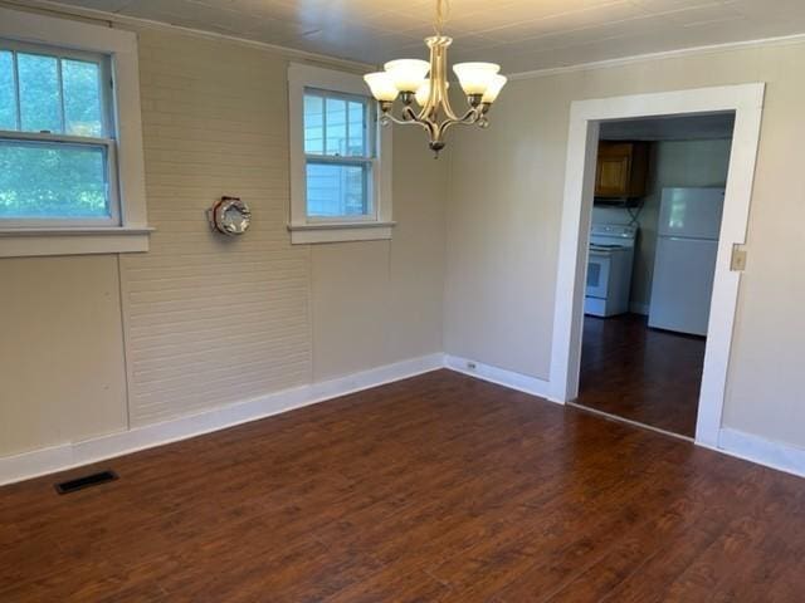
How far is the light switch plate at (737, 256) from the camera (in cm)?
339.1
